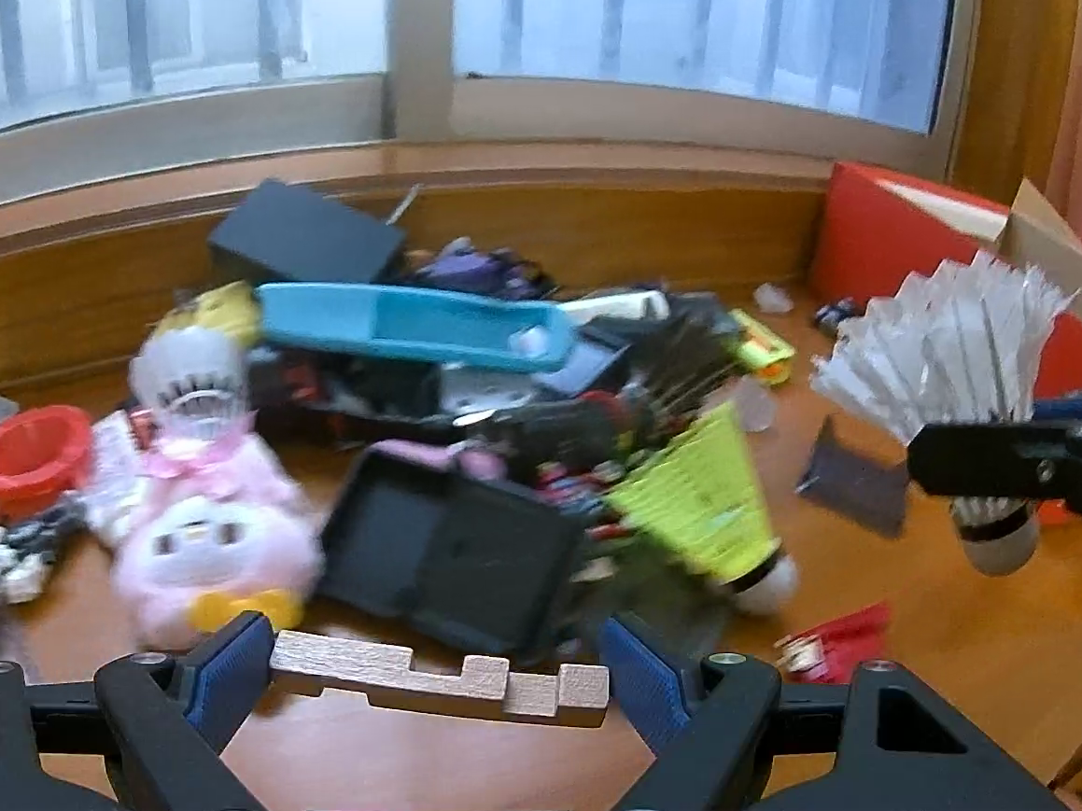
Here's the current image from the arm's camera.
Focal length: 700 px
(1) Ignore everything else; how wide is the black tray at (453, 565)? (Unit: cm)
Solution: Approx. 6.2 cm
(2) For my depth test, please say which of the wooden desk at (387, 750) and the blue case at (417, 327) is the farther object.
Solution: The blue case
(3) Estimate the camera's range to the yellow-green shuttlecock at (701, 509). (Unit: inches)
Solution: Approx. 10.2 in
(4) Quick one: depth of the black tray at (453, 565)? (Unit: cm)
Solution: Approx. 25.4 cm
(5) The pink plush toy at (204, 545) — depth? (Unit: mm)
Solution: Approx. 232 mm
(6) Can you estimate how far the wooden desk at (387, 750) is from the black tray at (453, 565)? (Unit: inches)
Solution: Approx. 2.8 in
